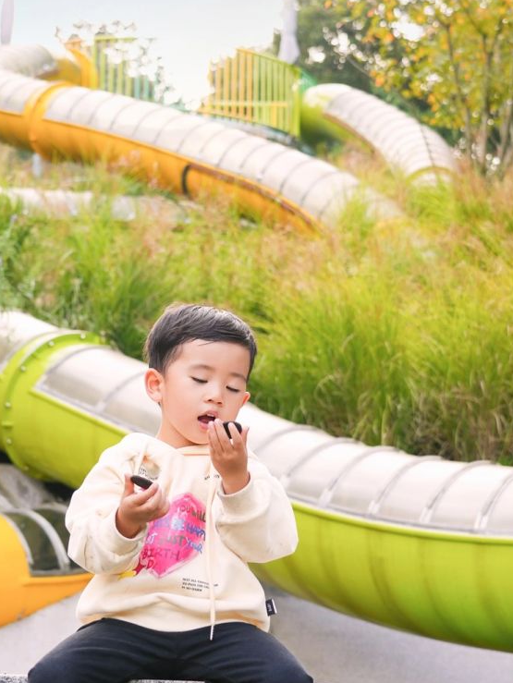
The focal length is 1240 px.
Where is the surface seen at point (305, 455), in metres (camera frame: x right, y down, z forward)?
(0.21, 0.50, 5.45)

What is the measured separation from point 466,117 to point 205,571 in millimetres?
11388

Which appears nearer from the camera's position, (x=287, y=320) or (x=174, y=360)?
(x=174, y=360)

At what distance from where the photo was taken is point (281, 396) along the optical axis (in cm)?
659

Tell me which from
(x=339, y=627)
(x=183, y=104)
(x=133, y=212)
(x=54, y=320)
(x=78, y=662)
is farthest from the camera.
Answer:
(x=183, y=104)

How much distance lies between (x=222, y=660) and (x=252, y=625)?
0.49ft

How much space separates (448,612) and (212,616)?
89.4 inches

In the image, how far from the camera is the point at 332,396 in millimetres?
6488

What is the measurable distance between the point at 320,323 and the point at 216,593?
3869 millimetres

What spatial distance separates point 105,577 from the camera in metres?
2.89

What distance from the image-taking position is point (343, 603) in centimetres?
533

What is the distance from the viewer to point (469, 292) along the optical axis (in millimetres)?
7072

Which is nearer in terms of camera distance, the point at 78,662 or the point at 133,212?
the point at 78,662

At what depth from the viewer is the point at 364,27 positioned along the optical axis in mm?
26949

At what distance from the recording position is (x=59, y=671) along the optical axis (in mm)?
2667

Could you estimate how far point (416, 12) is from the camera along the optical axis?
44.9ft

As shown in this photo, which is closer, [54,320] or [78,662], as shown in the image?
[78,662]

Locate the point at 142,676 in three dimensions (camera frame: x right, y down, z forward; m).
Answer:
(-0.26, 0.77, 2.83)

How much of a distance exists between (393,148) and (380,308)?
29.2ft

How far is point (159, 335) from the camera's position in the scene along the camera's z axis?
299cm

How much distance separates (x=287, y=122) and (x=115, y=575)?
16.7 meters

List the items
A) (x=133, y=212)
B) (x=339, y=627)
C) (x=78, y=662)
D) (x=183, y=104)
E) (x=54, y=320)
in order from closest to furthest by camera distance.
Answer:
(x=78, y=662) < (x=339, y=627) < (x=54, y=320) < (x=133, y=212) < (x=183, y=104)

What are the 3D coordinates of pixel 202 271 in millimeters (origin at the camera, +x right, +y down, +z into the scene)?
(-359, -468, 8253)
